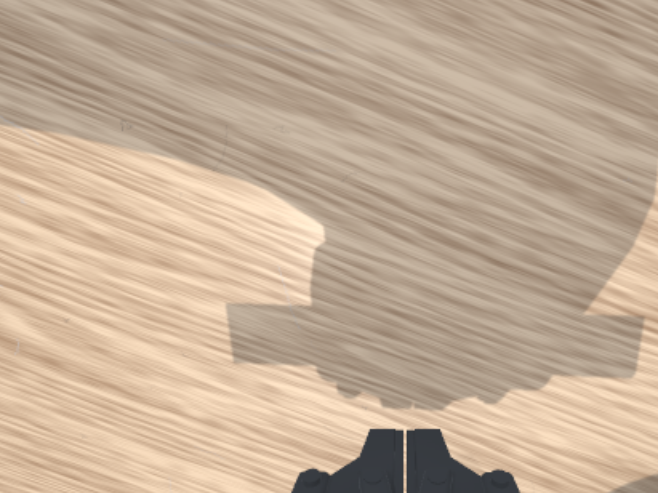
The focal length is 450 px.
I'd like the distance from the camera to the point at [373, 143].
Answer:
5.1 inches
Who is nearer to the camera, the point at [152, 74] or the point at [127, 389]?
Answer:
the point at [152, 74]
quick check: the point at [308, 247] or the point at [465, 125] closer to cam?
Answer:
the point at [465, 125]
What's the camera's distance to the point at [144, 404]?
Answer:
6.9 inches
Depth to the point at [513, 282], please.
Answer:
5.2 inches
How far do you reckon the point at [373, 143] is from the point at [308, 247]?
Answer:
1.5 inches
